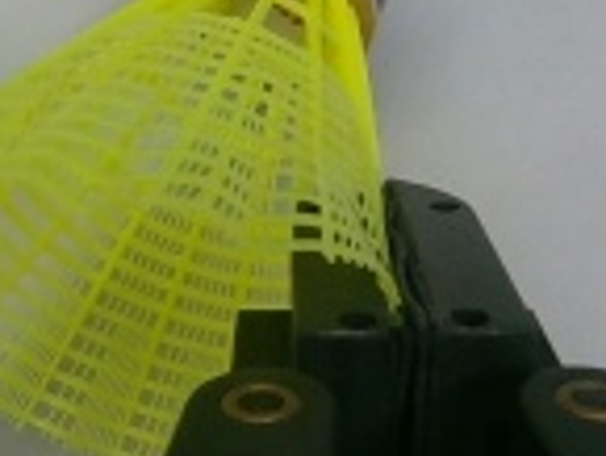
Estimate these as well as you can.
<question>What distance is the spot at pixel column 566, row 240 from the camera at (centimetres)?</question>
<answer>The depth is 13.9 centimetres.</answer>
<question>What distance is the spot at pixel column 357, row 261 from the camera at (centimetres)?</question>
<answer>The spot at pixel column 357, row 261 sits about 9.6 centimetres away.</answer>
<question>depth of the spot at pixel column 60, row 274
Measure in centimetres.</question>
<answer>About 10.5 centimetres.</answer>
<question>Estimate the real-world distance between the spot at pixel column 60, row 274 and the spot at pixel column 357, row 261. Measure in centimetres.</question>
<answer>approx 3.5 centimetres</answer>
